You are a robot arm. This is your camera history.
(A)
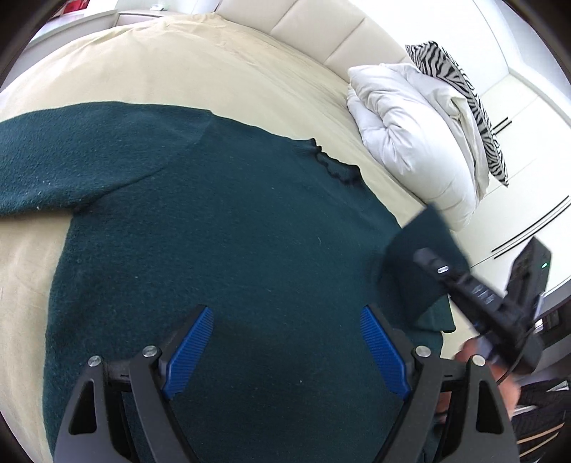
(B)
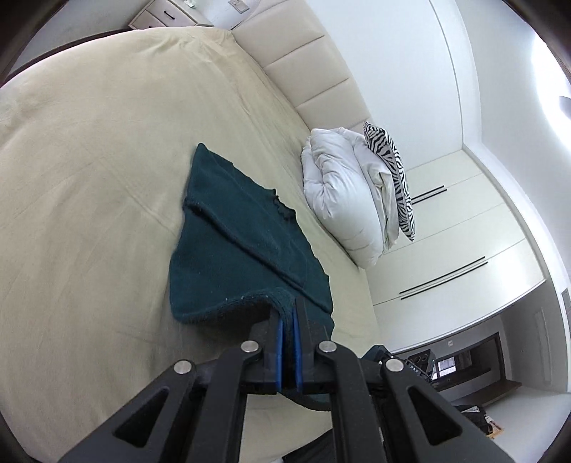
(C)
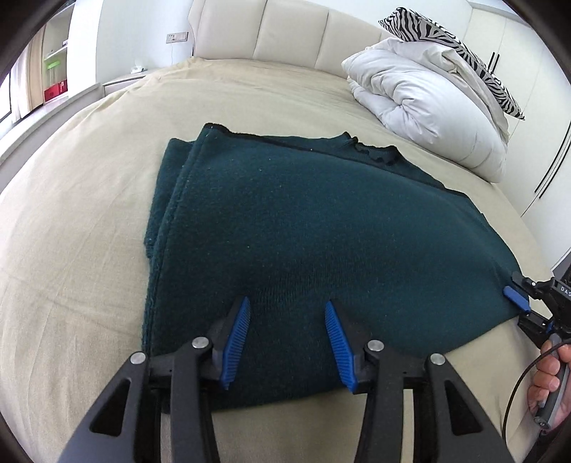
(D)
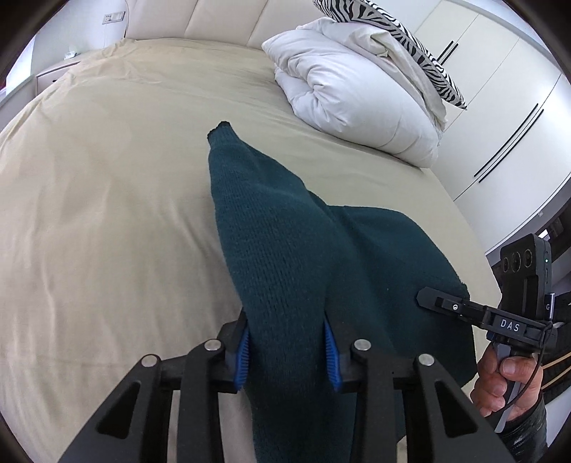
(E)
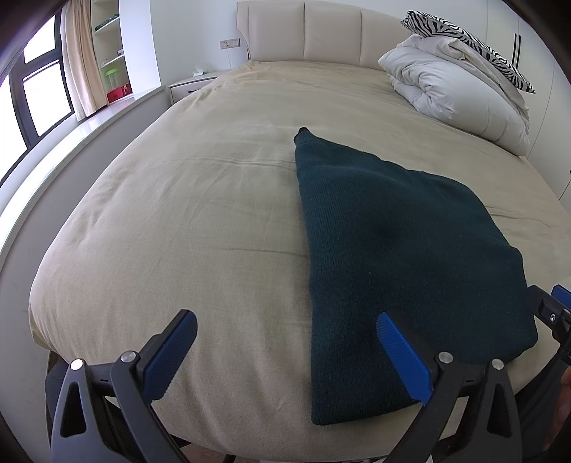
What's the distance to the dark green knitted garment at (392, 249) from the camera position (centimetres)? ~16.0 cm
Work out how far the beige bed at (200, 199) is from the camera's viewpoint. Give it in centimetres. ~25.4 cm
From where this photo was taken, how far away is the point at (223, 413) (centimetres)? ~12.1 cm
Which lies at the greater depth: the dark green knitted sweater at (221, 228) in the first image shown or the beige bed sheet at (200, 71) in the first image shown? the beige bed sheet
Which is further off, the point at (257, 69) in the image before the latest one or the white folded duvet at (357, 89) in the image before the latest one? the point at (257, 69) in the image before the latest one
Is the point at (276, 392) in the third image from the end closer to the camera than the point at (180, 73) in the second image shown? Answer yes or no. yes
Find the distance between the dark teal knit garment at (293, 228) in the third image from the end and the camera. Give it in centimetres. ~14.3 cm
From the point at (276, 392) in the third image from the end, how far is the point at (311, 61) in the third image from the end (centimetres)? ~171.9 cm
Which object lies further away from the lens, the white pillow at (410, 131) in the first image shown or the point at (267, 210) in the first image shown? the white pillow at (410, 131) in the first image shown
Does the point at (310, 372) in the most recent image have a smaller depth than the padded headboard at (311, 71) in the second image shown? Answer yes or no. yes
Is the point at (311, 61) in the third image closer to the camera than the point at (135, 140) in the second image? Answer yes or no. no
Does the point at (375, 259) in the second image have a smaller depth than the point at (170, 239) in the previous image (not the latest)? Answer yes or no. no
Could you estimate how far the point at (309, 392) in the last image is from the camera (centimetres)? ~13.2 cm
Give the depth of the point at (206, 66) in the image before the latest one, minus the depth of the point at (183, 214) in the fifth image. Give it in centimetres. 30.5 cm
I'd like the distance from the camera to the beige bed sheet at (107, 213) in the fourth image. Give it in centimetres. ~17.8 cm
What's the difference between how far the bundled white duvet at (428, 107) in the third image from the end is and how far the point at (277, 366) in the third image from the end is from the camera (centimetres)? ~27.0 cm
